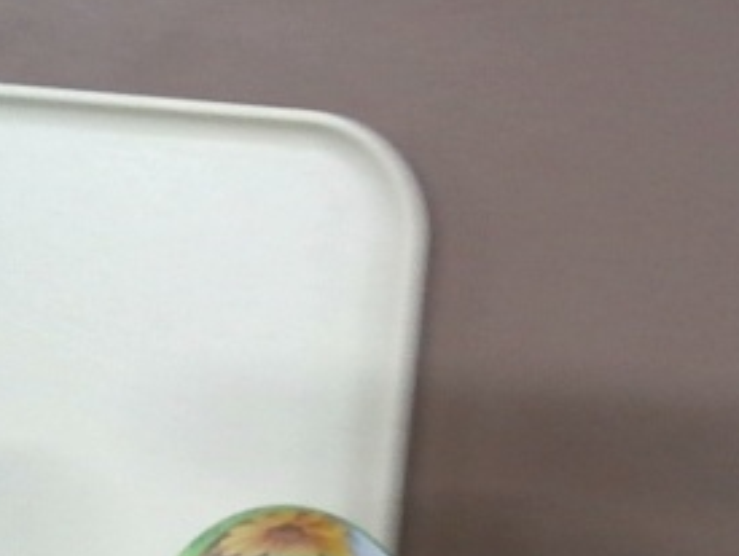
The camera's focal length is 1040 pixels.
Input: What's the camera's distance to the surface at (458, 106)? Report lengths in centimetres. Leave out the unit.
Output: 30.7
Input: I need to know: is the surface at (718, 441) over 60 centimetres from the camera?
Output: no
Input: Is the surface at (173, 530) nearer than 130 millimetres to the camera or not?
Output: no
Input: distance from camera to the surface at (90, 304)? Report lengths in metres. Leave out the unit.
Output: 0.309
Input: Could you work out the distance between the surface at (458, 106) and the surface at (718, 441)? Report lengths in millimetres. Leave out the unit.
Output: 129
